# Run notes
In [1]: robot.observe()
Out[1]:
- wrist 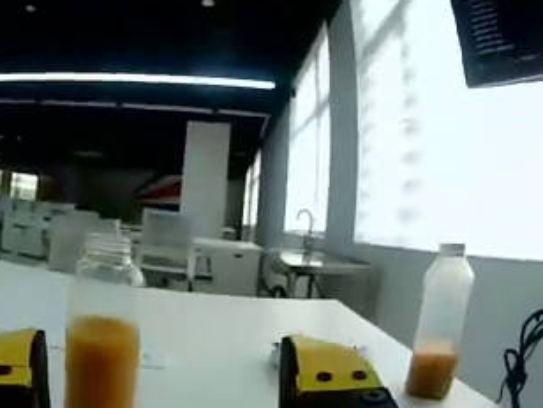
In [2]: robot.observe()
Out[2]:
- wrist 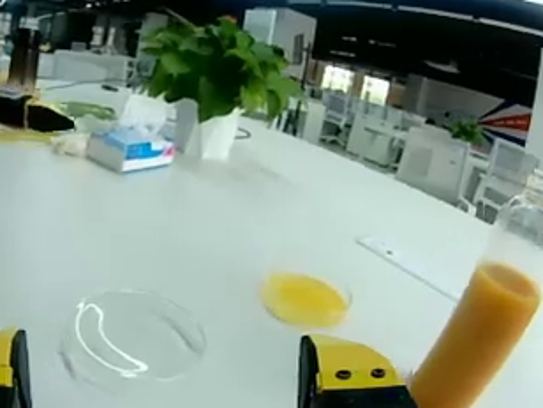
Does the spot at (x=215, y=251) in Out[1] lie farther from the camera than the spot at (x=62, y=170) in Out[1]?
Nope.
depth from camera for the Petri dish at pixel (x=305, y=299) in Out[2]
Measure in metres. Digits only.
0.40
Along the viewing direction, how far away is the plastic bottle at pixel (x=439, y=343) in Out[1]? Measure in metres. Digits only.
0.45
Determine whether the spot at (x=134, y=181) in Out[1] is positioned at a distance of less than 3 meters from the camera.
Nope.
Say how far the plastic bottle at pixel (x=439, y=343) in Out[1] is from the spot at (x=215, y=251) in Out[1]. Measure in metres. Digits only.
2.76
